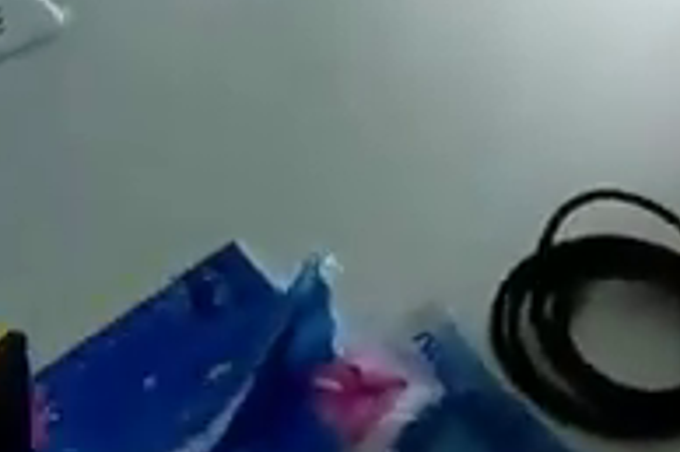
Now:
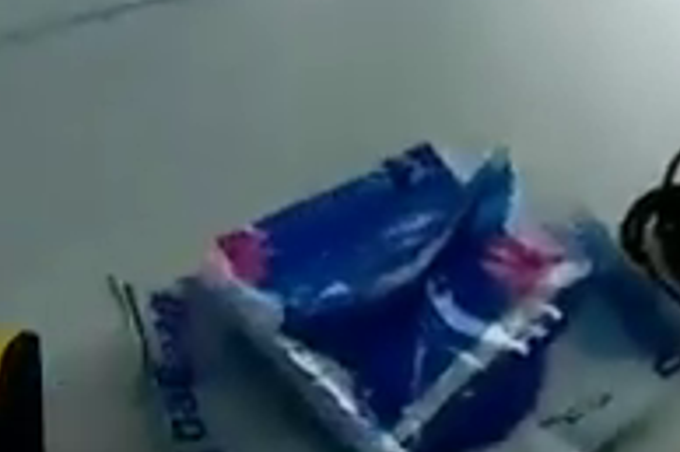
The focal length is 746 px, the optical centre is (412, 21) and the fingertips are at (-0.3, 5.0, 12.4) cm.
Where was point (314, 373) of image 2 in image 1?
out of view
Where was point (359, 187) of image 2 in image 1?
[152, 312]
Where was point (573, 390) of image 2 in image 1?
out of view
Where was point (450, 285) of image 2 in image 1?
[260, 448]
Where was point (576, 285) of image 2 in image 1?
[428, 415]
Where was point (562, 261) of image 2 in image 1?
[408, 385]
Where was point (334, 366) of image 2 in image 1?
out of view
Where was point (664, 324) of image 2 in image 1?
out of view
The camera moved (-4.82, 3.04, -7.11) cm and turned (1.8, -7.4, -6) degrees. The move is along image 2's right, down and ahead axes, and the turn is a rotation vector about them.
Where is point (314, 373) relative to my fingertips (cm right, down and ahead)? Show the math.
Same point in image 1: out of view, so can't triangulate
Depth by eye ~ 20.7 cm
Right of the camera ~ -3.0 cm
Down from the camera ~ 10.7 cm
From the fingertips = (right, down, depth) - fingertips = (-3.0, 10.7, 20.7) - (-0.3, 5.0, 12.4) = (-2.7, 5.7, 8.3) cm
Would closing now pinch that exact spot? no
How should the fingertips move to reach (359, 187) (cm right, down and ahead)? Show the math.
Same point in image 1: (152, 312)
Lens distortion: too large to triangulate
Depth by eye ~ 30.8 cm
Right of the camera = (x - centre x) * depth / focal length = (359 - 412) * 30.8 / 746 = -2.2 cm
Down from the camera = (y - centre y) * depth / focal length = (187 - 21) * 30.8 / 746 = 6.9 cm
From the fingertips = (right, down, depth) - fingertips = (-2.2, 6.9, 30.8) - (-0.3, 5.0, 12.4) = (-1.9, 1.9, 18.4) cm
Would closing now pinch that exact spot? no
